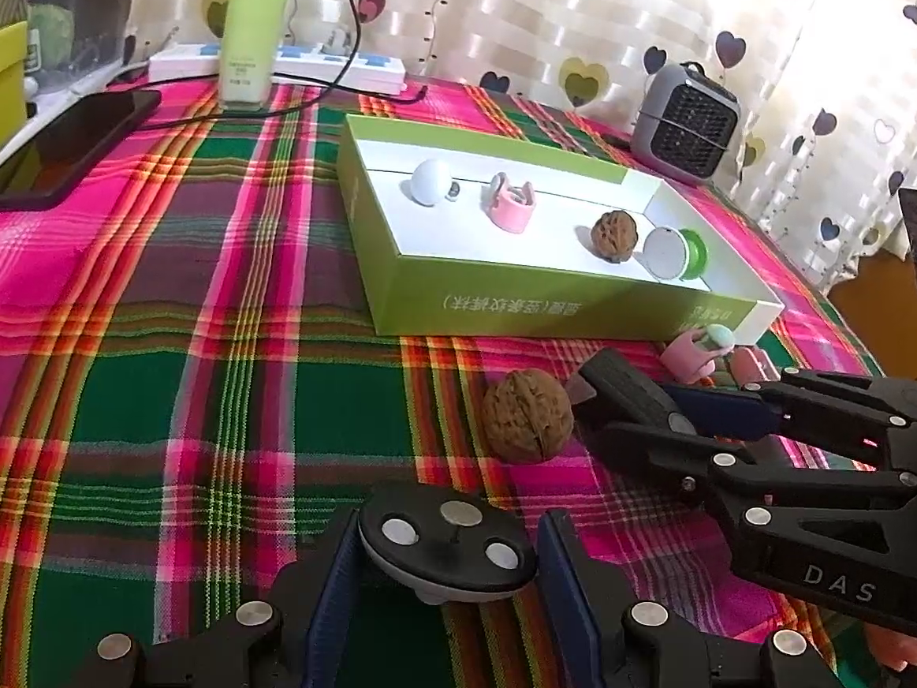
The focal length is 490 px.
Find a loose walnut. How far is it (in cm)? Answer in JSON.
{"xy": [523, 415], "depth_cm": 14.7}
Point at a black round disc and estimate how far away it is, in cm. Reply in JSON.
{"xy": [448, 541], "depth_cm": 10.8}
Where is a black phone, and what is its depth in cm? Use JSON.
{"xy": [64, 149], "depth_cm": 19.9}
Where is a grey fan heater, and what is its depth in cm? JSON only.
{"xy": [687, 121], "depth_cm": 43.0}
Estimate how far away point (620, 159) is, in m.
0.46
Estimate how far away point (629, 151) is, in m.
0.51
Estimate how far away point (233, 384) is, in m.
0.15
